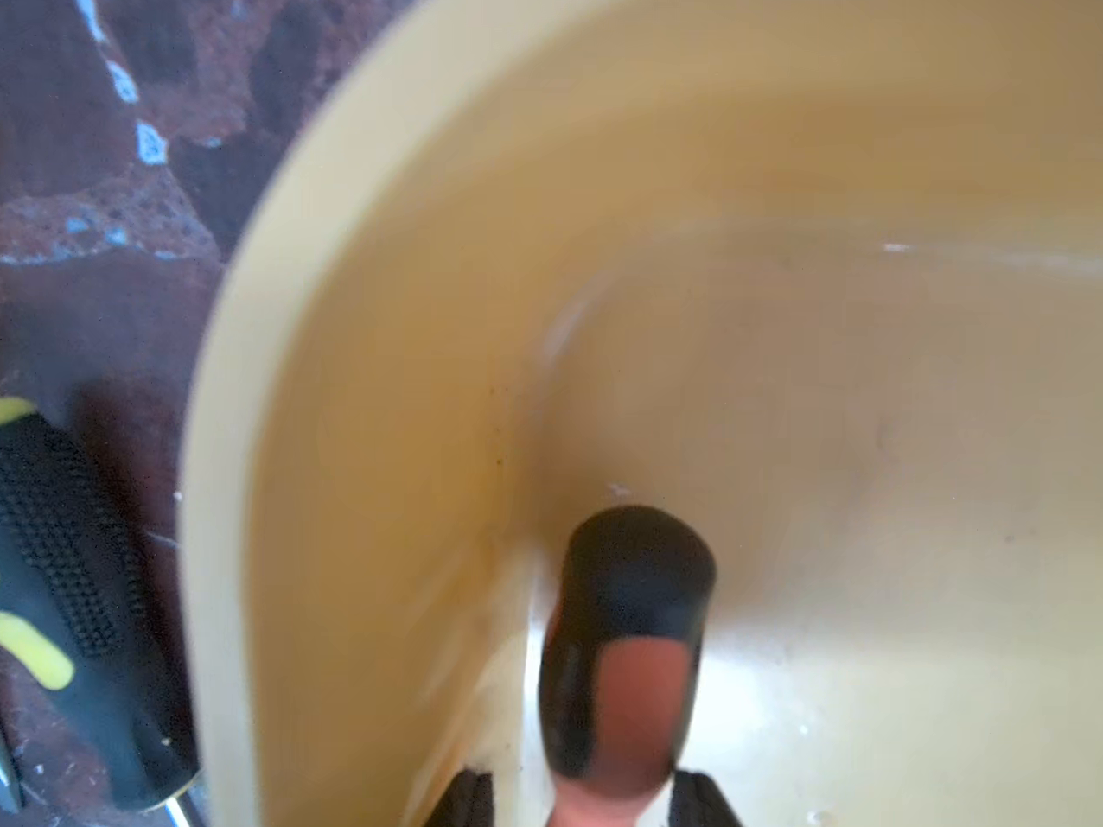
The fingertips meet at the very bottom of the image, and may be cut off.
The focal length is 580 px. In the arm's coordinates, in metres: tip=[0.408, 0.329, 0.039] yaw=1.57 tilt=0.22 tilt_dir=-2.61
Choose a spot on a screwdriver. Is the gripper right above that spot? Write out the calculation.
Screwdriver: at (621, 658)
Spot straight below the gripper: (581, 794)
Gap right in the picture ≈ 0.006 m
Gap up in the picture ≈ 0.027 m
Picture right, in the arm's axes = (cos(yaw), sin(yaw)) = (cos(1.57), sin(1.57)) = (0.001, 1.000)
Picture up, in the arm's axes = (-sin(yaw), cos(yaw)) = (-1.000, 0.001)
Move = gap right × picture right + gap up × picture up = 0.006 × (0.001, 1.000) + 0.027 × (-1.000, 0.001) = (-0.027, 0.006) m
New position = tip + move = (0.408, 0.329) + (-0.027, 0.006) = (0.381, 0.335) m
Distance to move = √((-0.027)² + 0.006²) = 0.028 m
Lined up (within 0.02 m)? 0.028 ≥ 0.02, so no
